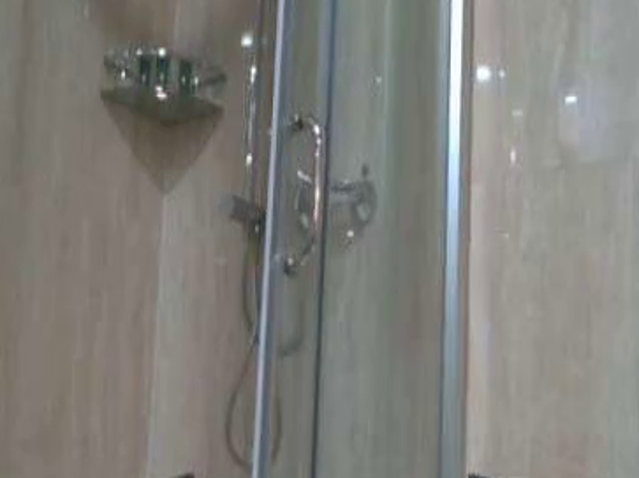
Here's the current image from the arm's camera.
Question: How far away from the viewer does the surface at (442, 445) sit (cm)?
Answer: 96.6

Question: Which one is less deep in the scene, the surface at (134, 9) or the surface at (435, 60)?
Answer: surface at (435, 60)

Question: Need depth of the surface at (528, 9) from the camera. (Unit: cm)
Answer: 102.8

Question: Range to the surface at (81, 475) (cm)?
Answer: 126.2

